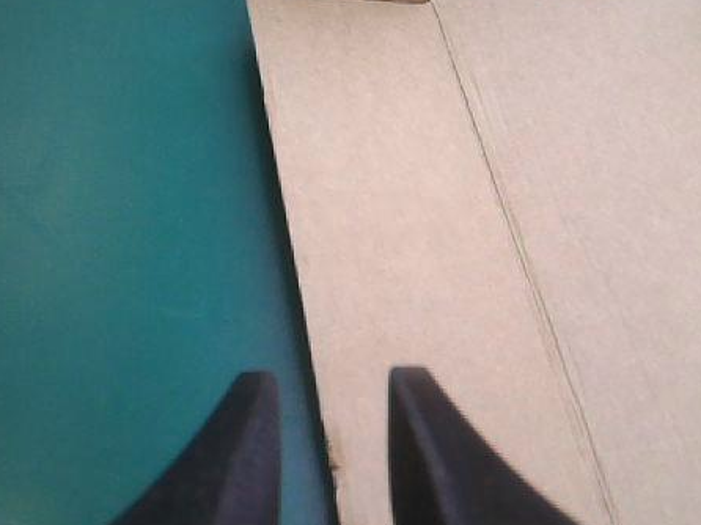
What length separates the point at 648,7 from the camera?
313mm

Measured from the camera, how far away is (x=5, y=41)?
308mm

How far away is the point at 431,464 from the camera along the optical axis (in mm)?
89

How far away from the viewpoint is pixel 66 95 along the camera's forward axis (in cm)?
29.9

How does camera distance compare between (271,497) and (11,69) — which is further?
(11,69)

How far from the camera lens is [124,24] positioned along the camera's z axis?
12.40 inches

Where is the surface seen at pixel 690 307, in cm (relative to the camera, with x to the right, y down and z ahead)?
(11.2, 1.5, 26.4)

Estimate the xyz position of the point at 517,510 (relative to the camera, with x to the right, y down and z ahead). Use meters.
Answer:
(0.017, 0.025, 0.080)

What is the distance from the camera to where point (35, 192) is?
0.281m

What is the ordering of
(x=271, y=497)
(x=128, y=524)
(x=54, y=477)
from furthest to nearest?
(x=54, y=477) > (x=271, y=497) > (x=128, y=524)

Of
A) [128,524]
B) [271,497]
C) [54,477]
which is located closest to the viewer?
[128,524]

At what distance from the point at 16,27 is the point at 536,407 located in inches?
9.78

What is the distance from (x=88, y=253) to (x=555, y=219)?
6.47 inches

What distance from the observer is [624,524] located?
236mm

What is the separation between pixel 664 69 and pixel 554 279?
4.01 inches

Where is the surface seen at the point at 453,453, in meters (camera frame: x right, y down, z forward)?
(0.012, 0.022, 0.091)

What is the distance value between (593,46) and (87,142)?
199mm

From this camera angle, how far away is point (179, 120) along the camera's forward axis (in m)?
0.297

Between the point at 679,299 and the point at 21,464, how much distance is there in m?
0.219

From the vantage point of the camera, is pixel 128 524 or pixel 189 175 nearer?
pixel 128 524

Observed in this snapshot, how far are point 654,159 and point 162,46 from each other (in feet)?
0.640

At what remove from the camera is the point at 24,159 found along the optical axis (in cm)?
28.7

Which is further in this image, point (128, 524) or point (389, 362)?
point (389, 362)
